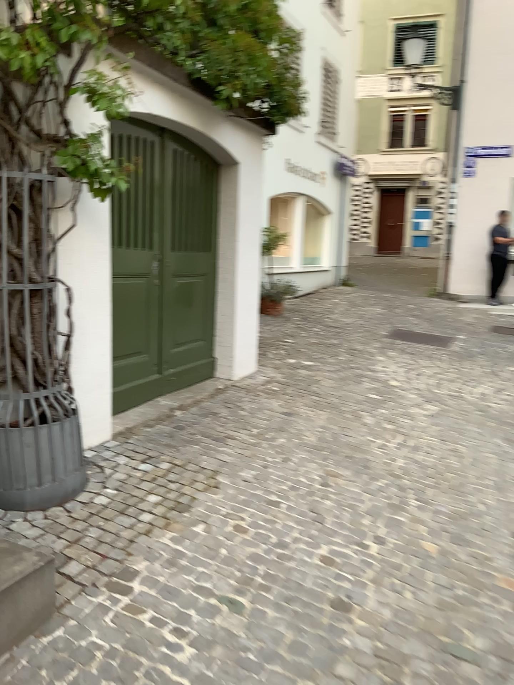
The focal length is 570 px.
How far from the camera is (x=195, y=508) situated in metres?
2.72

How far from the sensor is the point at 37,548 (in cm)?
207

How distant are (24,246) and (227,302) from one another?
7.78ft

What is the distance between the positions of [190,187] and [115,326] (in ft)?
4.31

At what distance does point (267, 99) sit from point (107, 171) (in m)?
2.12

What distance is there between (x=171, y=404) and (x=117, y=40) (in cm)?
233

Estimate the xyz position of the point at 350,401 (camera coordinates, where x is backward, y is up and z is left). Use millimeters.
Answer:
(-4668, -498, -757)

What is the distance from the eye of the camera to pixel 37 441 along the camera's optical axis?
2.56 metres

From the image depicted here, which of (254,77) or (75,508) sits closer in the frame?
(75,508)

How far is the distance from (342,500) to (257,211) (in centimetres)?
275

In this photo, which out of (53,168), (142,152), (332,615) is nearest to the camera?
(332,615)

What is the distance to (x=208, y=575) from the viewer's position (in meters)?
2.25

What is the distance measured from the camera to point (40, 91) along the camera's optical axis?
103 inches

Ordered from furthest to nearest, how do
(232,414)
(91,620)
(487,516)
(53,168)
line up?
(232,414)
(487,516)
(53,168)
(91,620)

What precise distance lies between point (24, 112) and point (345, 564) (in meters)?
2.44

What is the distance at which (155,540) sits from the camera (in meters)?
2.43

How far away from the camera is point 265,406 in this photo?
4332mm

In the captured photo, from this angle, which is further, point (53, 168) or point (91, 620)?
point (53, 168)

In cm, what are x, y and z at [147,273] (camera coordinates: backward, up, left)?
(-395, 47, 77)

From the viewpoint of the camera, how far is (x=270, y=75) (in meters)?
4.18

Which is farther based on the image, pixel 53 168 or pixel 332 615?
pixel 53 168

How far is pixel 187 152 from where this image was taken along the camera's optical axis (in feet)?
13.8

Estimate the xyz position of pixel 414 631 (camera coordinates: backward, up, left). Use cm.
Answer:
(-207, -106, -57)
